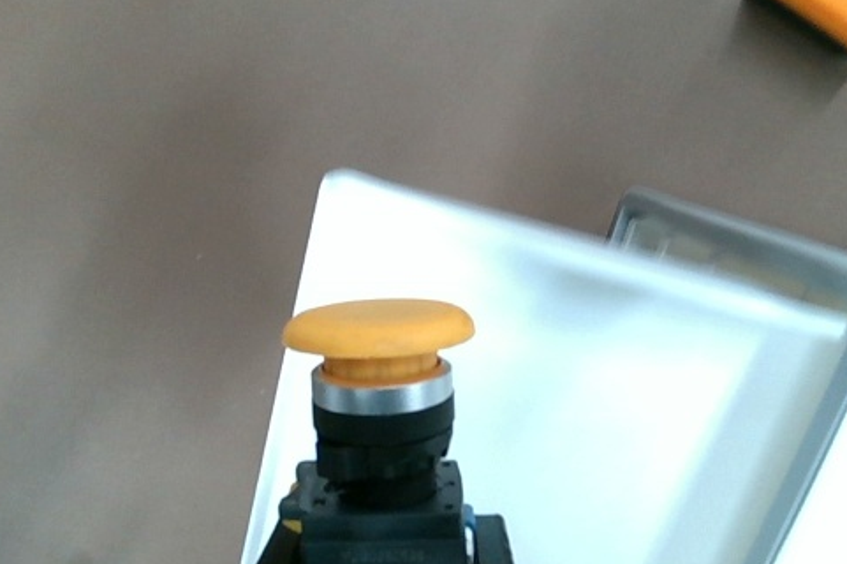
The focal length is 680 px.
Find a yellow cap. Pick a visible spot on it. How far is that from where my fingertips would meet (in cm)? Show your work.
Where the fingertips would meet: pixel (390, 550), depth ≈ 16.4 cm
Yellow cap: pixel (374, 342), depth ≈ 13.7 cm
Forward = object depth - fingertip depth = 13.7 - 16.4 = -2.7 cm
Right of the fingertips ≈ -0.1 cm
Down from the fingertips ≈ -5.2 cm
Distance = √(forward² + right² + down²) = √((-2.7)² + (-0.1)² + (-5.2)²) = 5.9 cm
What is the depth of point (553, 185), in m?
0.466
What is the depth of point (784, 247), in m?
0.250
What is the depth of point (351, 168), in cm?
46.6
